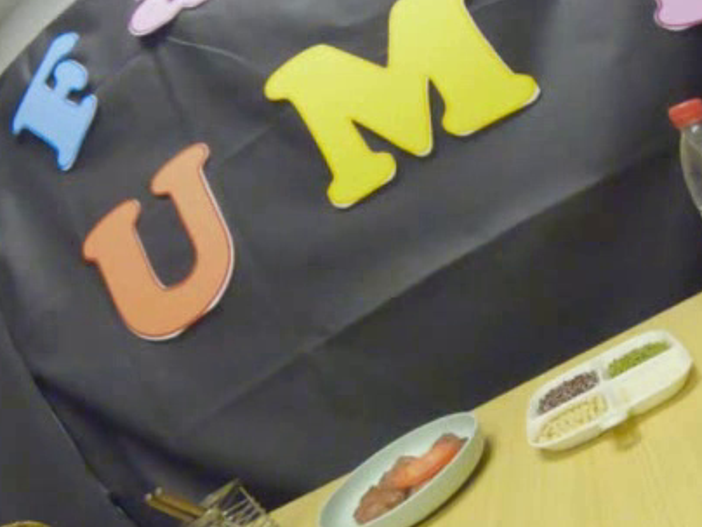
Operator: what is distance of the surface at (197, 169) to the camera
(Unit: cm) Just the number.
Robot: 96.8
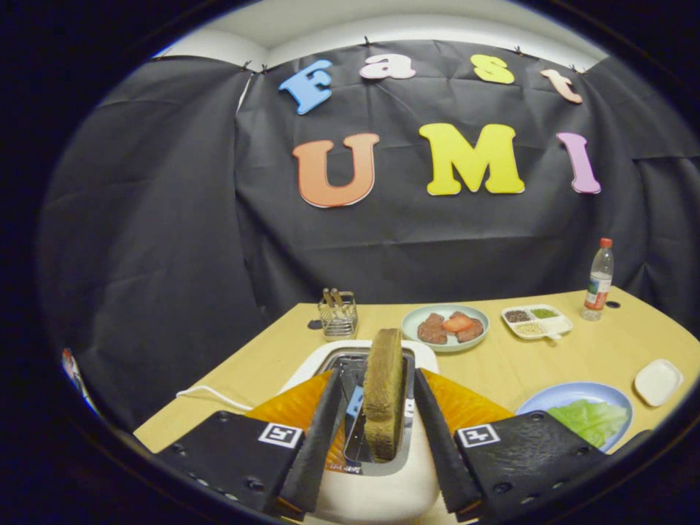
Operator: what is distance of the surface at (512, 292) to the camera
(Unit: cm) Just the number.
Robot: 69.4
